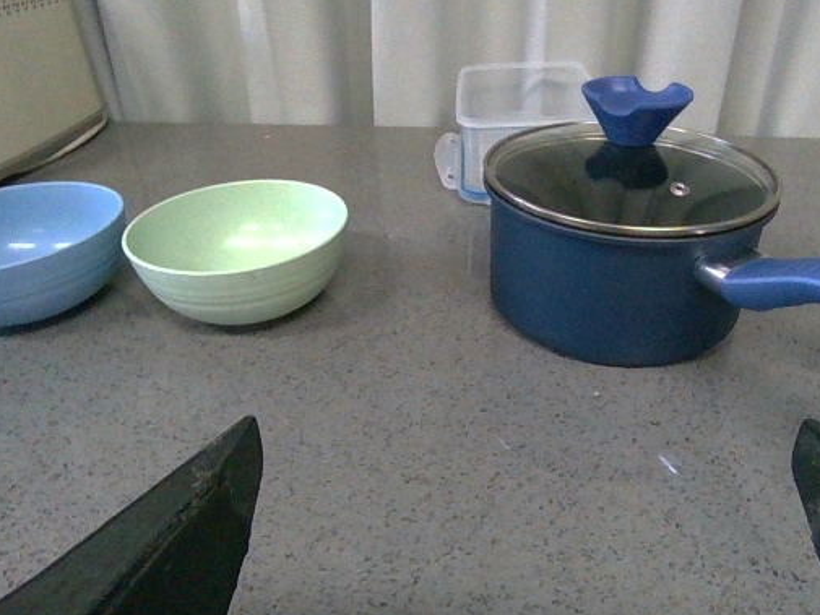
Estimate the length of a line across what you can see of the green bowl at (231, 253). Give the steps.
Physical size ≈ 12.4 cm
Edge pixels: (125, 252), (340, 252)
Size in pixels = 340 − 125 = 215 px
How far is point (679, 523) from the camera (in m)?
0.272
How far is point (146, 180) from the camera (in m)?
0.611
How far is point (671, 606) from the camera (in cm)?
24.0
